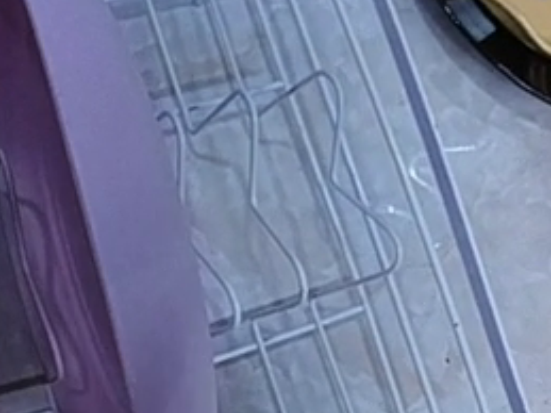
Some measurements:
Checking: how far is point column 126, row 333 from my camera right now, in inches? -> About 5.6 in
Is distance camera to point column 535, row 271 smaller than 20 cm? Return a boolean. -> False
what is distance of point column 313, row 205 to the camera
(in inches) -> About 14.2 in
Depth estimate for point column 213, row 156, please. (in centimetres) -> About 35.5 cm
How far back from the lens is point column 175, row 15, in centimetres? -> About 36.3 cm
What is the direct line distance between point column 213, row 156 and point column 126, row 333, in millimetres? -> About 218 mm
